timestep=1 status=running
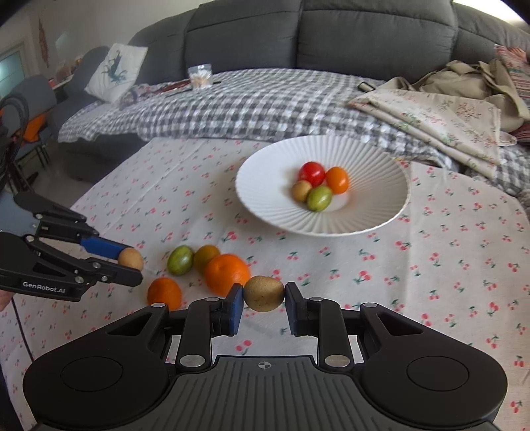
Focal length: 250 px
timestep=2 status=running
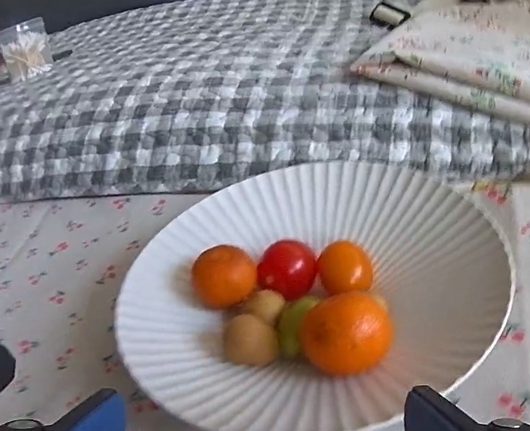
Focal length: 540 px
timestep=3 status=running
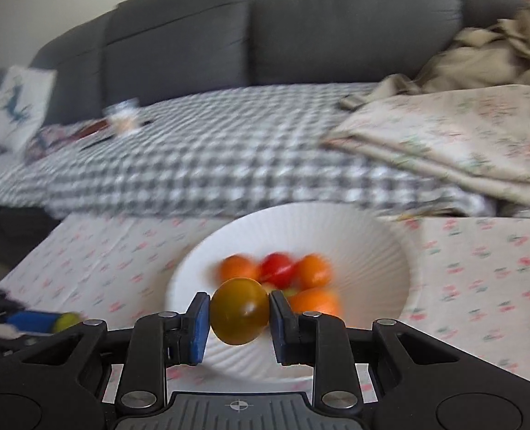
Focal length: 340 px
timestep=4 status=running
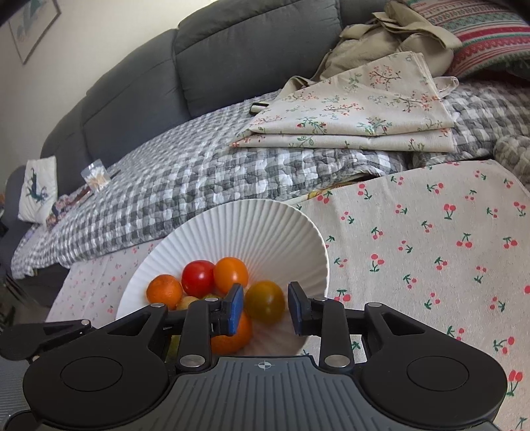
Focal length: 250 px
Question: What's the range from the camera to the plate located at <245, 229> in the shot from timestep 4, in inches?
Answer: Looks like 9.8 inches.

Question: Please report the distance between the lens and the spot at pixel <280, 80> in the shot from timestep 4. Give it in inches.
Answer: I'd estimate 24.1 inches.

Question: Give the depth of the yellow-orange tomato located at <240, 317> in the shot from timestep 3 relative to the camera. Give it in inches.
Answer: Approximately 4.9 inches.

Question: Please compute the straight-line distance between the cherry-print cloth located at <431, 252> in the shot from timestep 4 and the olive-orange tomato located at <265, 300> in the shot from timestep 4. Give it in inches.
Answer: 5.5 inches

